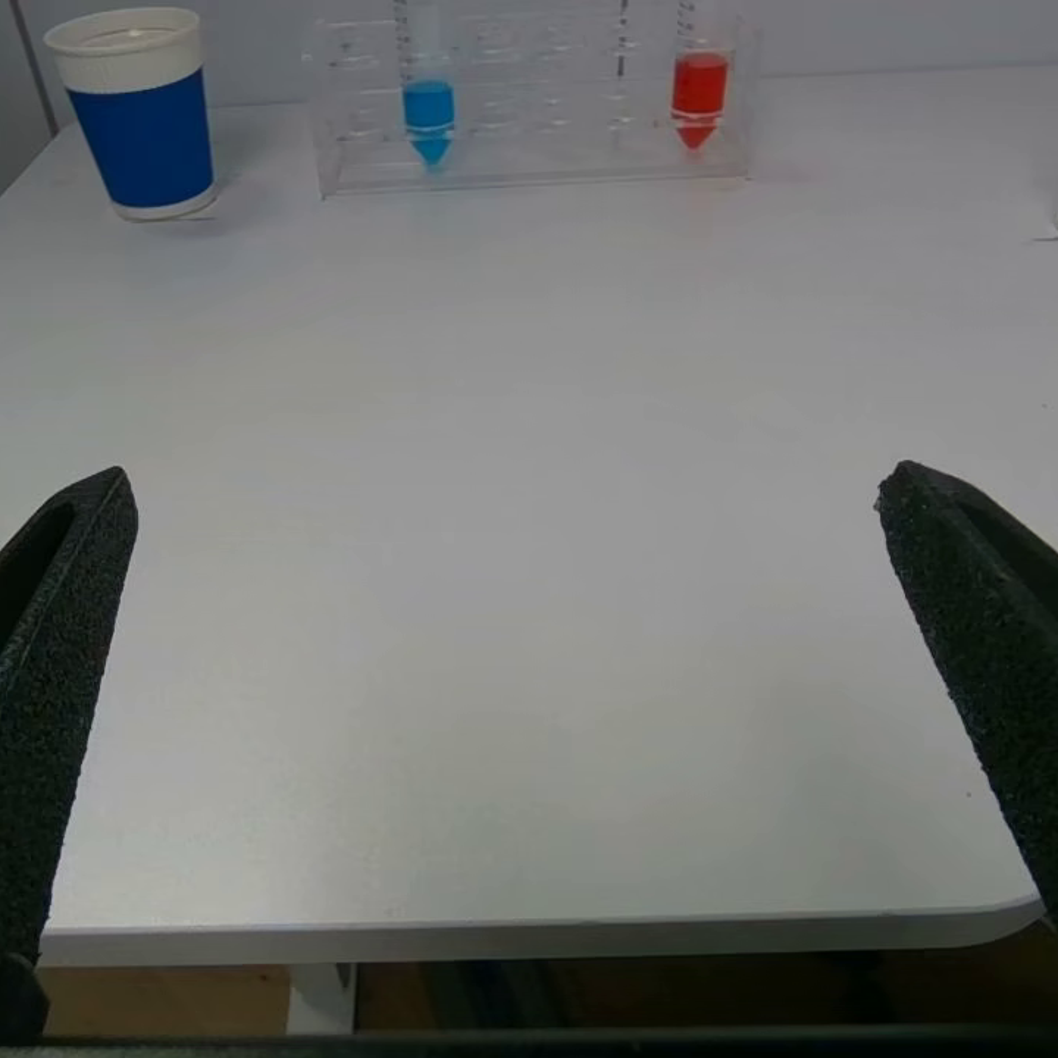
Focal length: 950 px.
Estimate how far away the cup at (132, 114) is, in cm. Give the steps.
True size ≈ 6.4 cm
Edges: (80, 120), (204, 108)
Size in pixels = √((204 - 80)² + (120 - 108)²) = 125 px
Distance from the camera = focal length · true size / size in pixels = 950 · 6.4 / 125 = 48.6 cm
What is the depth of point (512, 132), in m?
0.555
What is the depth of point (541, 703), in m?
0.269
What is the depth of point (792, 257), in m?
0.450
